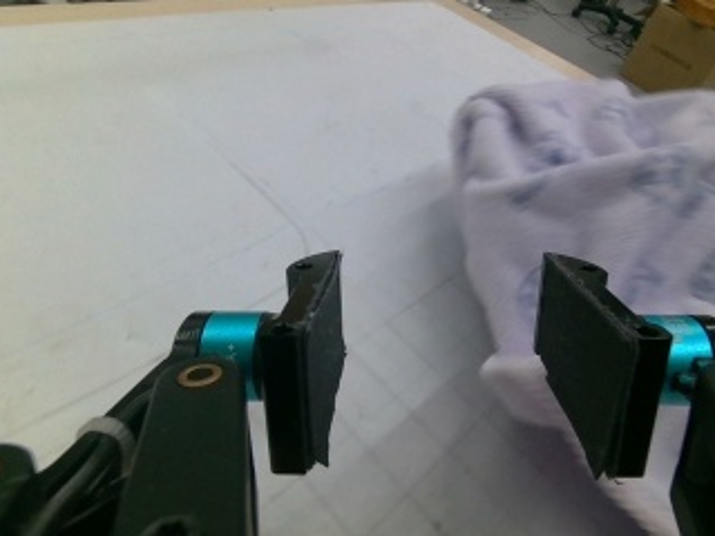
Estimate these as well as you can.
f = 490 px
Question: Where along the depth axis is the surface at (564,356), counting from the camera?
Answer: 88 millimetres.

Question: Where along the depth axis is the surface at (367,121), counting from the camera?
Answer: 283 millimetres.

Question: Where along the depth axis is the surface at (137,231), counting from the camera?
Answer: 189 millimetres.

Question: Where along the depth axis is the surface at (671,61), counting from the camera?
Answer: 2181 millimetres.

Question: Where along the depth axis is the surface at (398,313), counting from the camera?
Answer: 186 millimetres.

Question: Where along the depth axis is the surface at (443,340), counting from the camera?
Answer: 180 millimetres.

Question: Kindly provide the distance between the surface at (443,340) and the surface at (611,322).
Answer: 111 millimetres.

